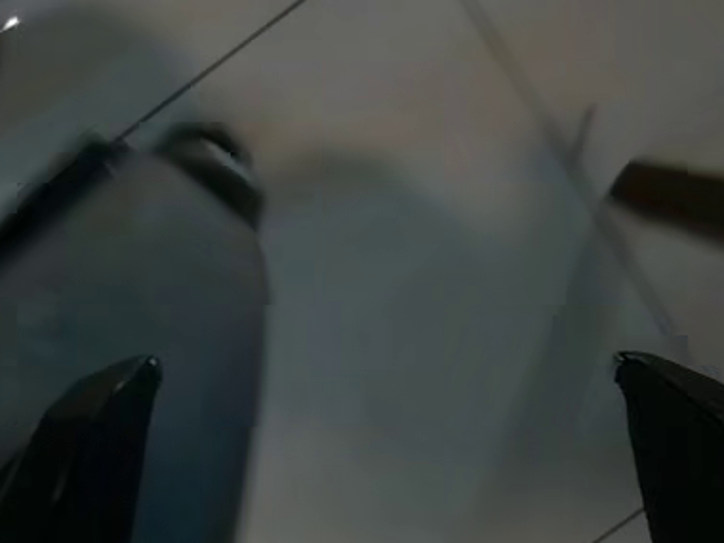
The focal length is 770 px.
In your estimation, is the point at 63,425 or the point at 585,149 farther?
the point at 585,149

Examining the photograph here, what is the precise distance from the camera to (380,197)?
62.9 cm

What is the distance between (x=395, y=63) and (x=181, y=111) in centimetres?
16.8

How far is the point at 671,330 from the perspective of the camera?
68.5 cm

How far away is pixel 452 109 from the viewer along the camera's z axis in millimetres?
617

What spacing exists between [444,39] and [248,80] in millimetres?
156

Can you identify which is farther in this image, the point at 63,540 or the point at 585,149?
the point at 585,149

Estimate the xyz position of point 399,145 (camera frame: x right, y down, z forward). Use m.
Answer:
(0.029, -0.101, 0.620)

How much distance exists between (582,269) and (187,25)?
0.382m

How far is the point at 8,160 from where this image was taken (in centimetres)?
59.6

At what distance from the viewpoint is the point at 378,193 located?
2.059 ft

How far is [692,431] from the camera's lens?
3.78 inches

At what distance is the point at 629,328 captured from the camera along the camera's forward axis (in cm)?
68.5

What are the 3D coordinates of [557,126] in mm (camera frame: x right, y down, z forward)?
(158, -118, 634)

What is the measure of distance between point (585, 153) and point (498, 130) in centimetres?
7.8

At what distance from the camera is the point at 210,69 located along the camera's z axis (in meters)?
0.602

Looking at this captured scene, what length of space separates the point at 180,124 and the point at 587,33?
328 mm

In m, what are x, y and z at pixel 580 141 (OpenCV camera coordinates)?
(0.178, -0.106, 0.639)

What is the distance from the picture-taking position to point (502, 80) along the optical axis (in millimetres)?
617
